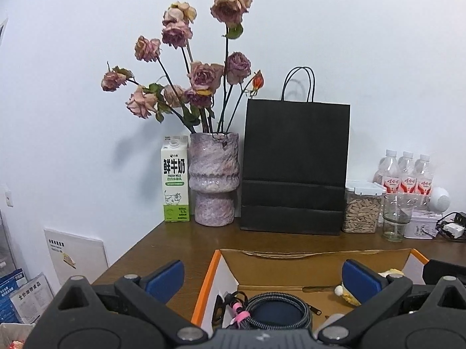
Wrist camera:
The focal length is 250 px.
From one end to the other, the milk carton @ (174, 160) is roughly 240 mm.
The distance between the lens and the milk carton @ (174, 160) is 633 mm.
